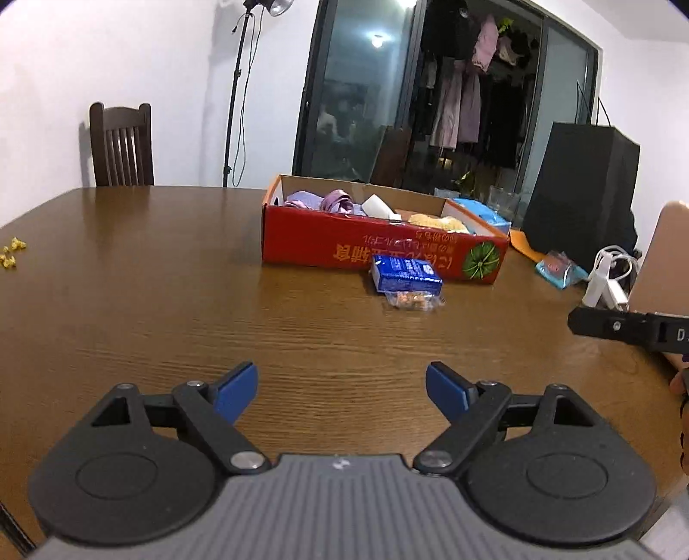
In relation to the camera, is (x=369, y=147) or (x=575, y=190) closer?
(x=575, y=190)

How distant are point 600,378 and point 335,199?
41.1cm

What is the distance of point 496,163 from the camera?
3091 millimetres

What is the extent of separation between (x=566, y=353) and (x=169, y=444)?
380 mm

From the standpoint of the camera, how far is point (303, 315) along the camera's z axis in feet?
0.960

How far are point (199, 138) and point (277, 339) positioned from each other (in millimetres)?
1871

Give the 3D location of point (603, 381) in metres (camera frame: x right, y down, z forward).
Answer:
(0.285, 0.102, 0.257)

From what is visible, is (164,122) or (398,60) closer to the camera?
(164,122)

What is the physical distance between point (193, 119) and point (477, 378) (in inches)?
73.18

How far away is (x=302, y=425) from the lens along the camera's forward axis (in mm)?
187

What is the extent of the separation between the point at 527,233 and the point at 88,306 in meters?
0.847

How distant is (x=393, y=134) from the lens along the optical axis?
165.7 centimetres

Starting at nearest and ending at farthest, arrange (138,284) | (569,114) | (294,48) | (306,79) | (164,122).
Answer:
(138,284), (164,122), (294,48), (306,79), (569,114)

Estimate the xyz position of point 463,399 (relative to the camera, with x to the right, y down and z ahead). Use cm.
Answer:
(4.1, 3.8, 10.0)

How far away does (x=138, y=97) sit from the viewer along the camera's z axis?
0.859 m

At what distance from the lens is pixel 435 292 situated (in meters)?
0.351

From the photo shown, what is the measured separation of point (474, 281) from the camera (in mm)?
422

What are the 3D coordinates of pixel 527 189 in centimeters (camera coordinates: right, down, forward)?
(146.3, -79.1, 218.3)

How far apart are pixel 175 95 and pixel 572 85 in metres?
2.841

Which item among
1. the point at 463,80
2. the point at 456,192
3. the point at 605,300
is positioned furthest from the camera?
the point at 456,192

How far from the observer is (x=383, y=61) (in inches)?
67.20

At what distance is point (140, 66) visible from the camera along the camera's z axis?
779 mm

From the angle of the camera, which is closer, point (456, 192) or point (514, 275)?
point (514, 275)
